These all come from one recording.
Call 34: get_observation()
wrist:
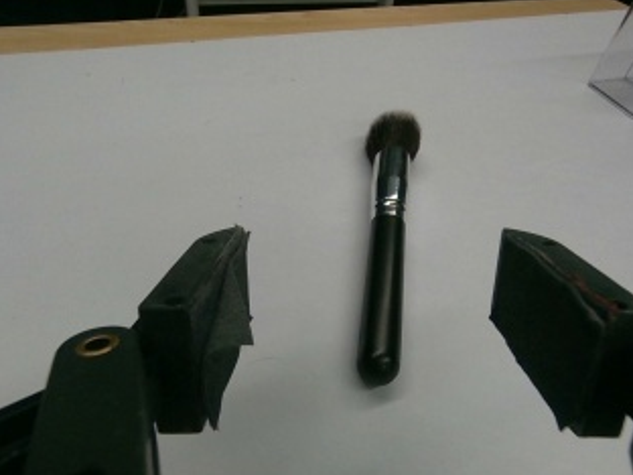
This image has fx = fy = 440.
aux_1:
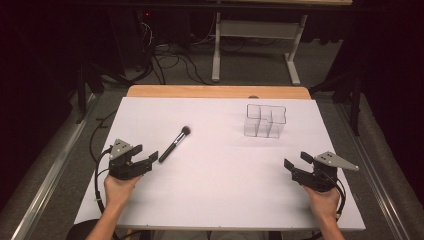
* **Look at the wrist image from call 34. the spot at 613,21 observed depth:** 47.2 cm
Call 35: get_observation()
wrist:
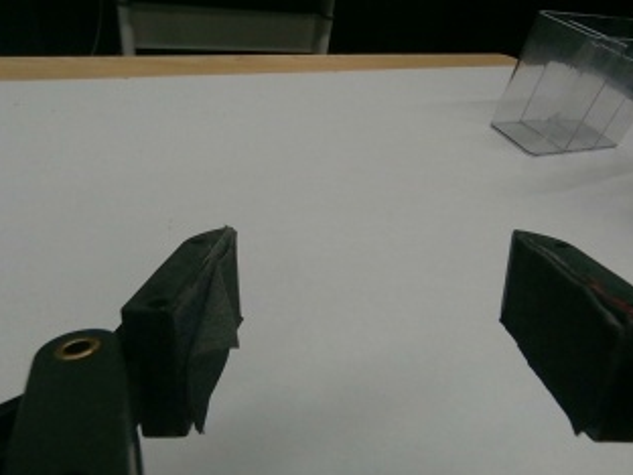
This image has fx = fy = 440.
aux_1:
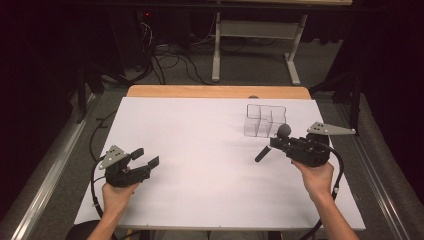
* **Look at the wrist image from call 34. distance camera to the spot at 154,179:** 23.7 cm
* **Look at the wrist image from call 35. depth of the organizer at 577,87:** 34.0 cm
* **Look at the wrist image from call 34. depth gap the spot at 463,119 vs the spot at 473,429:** 14.7 cm
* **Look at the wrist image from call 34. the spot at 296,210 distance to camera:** 23.0 cm
